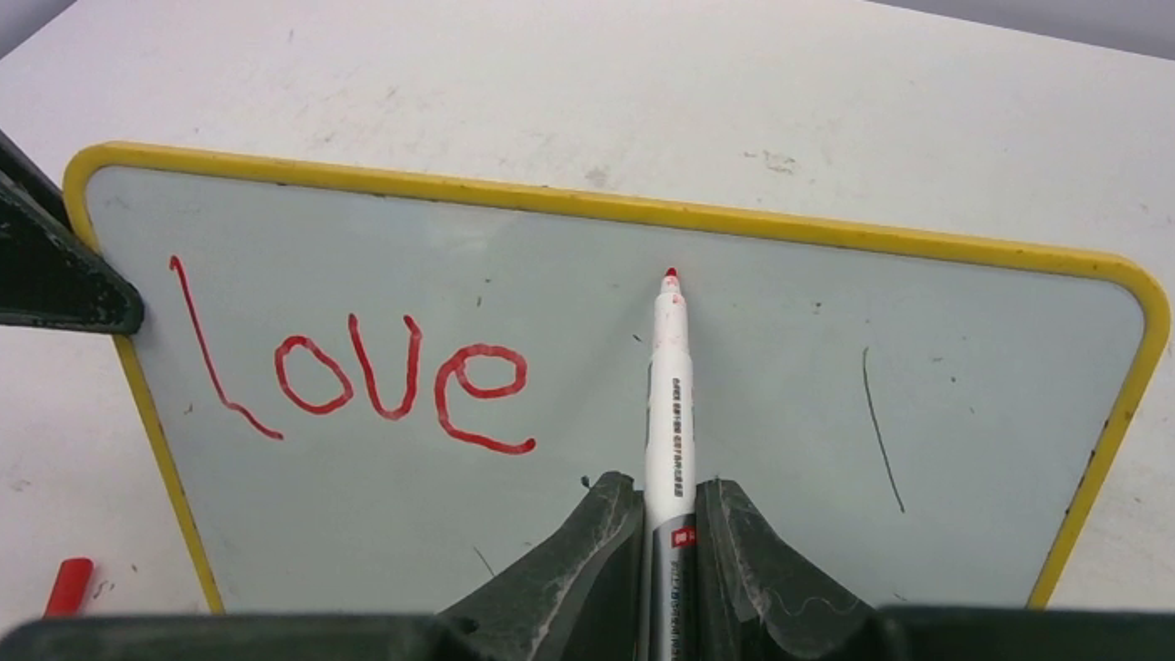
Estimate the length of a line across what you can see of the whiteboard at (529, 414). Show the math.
Real size ≈ 29.5 cm
Opposite edges: (128, 371), (1100, 476)
Apparent size = sqrt((1100 - 128)^2 + (476 - 371)^2) = 978 px
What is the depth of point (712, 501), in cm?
12.4
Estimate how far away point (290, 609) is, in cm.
27.6
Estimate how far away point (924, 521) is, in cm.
21.6
